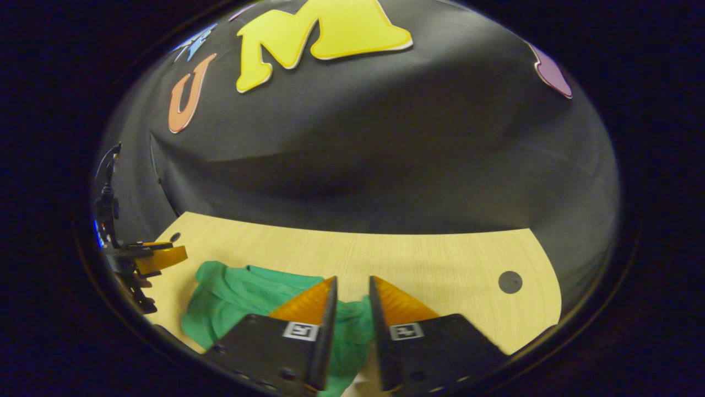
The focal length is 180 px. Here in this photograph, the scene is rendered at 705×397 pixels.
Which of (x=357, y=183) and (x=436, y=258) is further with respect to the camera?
(x=357, y=183)

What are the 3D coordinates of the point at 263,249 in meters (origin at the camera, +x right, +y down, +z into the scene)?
(-0.176, 0.102, 0.303)

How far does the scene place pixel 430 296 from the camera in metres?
0.194

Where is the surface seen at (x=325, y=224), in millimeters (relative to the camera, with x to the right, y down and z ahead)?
(-65, 54, 402)

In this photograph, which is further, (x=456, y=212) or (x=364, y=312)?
(x=456, y=212)

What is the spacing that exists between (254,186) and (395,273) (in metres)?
0.379

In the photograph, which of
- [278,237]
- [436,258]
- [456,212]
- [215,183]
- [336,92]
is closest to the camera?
[336,92]

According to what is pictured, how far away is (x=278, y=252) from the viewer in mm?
295

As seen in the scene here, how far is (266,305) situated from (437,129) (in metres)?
0.380

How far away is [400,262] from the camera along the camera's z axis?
256 mm

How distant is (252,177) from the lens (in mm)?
366

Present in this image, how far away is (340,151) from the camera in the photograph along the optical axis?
0.277 metres

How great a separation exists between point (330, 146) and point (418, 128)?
14.2 cm

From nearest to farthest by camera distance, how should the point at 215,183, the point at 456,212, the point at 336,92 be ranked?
the point at 336,92 < the point at 456,212 < the point at 215,183

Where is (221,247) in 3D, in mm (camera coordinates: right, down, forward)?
(-299, 114, 305)

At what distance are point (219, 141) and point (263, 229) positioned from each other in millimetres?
275

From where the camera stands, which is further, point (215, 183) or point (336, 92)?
point (215, 183)

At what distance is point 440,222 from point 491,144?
19.1 cm

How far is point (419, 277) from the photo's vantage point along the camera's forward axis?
226 mm

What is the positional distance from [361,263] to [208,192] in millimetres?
583

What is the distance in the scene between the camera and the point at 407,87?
0.183 meters

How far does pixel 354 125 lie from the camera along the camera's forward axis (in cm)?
24.2

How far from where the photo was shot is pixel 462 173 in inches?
9.61
